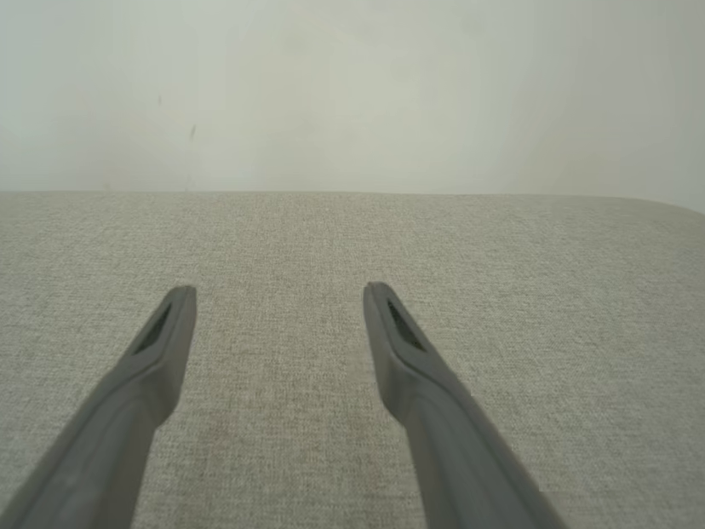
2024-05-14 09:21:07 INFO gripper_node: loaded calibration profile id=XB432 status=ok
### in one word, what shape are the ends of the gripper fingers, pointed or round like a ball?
pointed

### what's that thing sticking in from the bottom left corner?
it's one of the gripper's grey fingers.

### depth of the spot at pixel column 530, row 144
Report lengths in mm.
around 513 millimetres

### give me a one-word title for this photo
emptiness

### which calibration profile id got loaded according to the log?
profile XB432

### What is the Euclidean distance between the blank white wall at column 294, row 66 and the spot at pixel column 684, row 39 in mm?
around 404 millimetres

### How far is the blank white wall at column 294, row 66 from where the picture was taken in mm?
around 443 millimetres

